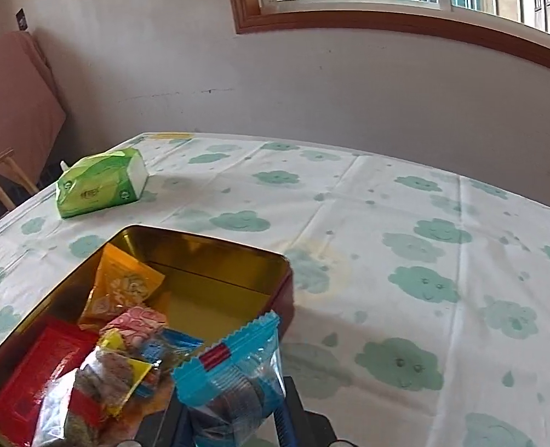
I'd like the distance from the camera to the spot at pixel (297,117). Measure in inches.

Around 50.3 in

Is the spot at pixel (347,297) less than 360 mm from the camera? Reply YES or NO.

YES

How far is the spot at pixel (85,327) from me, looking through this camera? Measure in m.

Around 0.227 m

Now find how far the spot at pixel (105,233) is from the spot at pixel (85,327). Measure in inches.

Around 7.9 in

